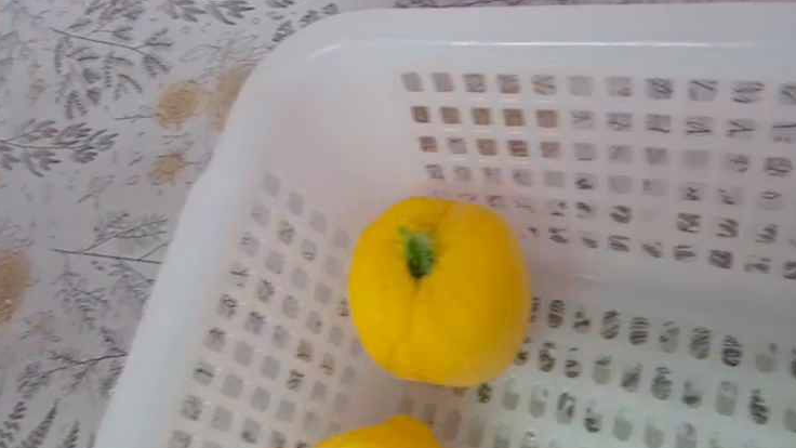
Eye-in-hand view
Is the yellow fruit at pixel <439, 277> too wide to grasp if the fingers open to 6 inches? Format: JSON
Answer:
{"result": false}
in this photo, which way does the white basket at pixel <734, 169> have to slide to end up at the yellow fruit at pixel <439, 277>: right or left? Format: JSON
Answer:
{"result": "left"}
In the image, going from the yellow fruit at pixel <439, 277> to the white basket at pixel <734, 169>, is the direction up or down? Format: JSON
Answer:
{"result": "up"}
